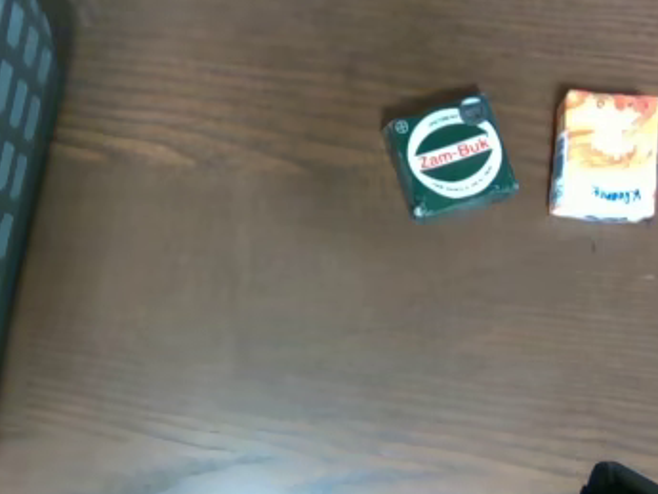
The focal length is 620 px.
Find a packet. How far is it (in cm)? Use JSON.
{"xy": [603, 176], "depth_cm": 36.2}
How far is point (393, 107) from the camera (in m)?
0.40
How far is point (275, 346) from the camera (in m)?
0.39
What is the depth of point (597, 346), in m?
0.38
